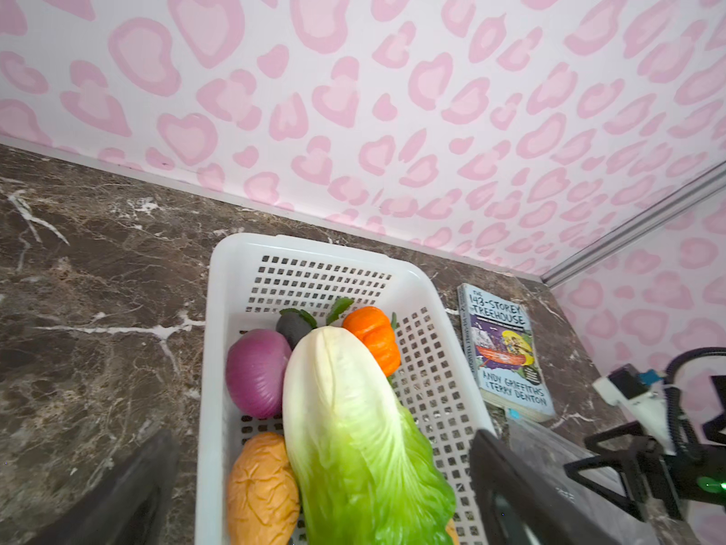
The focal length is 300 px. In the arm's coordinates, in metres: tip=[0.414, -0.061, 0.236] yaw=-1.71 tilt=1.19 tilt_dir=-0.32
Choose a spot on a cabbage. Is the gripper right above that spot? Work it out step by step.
Cabbage: pixel (378, 494)
Going straight down, the gripper lands at: (204, 508)
Offset right in the picture ≈ 0.099 m
Offset up in the picture ≈ 0.002 m
Picture right, in the arm's axes = (cos(yaw), sin(yaw)) = (cos(-1.71), sin(-1.71)) = (-0.139, -0.990)
Picture up, in the arm's axes = (-sin(yaw), cos(yaw)) = (0.990, -0.139)
Move = offset right × picture right + offset up × picture up = 0.099 × (-0.139, -0.990) + 0.002 × (0.990, -0.139) = (-0.012, -0.098) m
Target = tip + move = (0.414, -0.061) + (-0.012, -0.098) = (0.402, -0.159) m
Length of the move = √((-0.012)² + (-0.098)²) = 0.099 m
Lined up (within 0.02 m)? 0.099 ≥ 0.02, so no
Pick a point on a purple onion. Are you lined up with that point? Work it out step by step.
Purple onion: pixel (260, 353)
Going straight down, the gripper lands at: (204, 508)
Offset right in the picture ≈ 0.015 m
Offset up in the picture ≈ 0.101 m
Picture right, in the arm's axes = (cos(yaw), sin(yaw)) = (cos(-1.71), sin(-1.71)) = (-0.139, -0.990)
Picture up, in the arm's axes = (-sin(yaw), cos(yaw)) = (0.990, -0.139)
Move = offset right × picture right + offset up × picture up = 0.015 × (-0.139, -0.990) + 0.101 × (0.990, -0.139) = (0.098, -0.029) m
Target = tip + move = (0.414, -0.061) + (0.098, -0.029) = (0.512, -0.090) m
Length of the move = √(0.098² + (-0.029)²) = 0.102 m
Lined up (within 0.02 m)? 0.102 ≥ 0.02, so no
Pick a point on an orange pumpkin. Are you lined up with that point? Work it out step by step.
Orange pumpkin: pixel (366, 322)
Going straight down, the gripper lands at: (204, 508)
Offset right in the picture ≈ 0.126 m
Offset up in the picture ≈ 0.152 m
Picture right, in the arm's axes = (cos(yaw), sin(yaw)) = (cos(-1.71), sin(-1.71)) = (-0.139, -0.990)
Picture up, in the arm's axes = (-sin(yaw), cos(yaw)) = (0.990, -0.139)
Move = offset right × picture right + offset up × picture up = 0.126 × (-0.139, -0.990) + 0.152 × (0.990, -0.139) = (0.133, -0.146) m
Target = tip + move = (0.414, -0.061) + (0.133, -0.146) = (0.547, -0.207) m
Length of the move = √(0.133² + (-0.146)²) = 0.197 m
Lined up (within 0.02 m)? 0.197 ≥ 0.02, so no
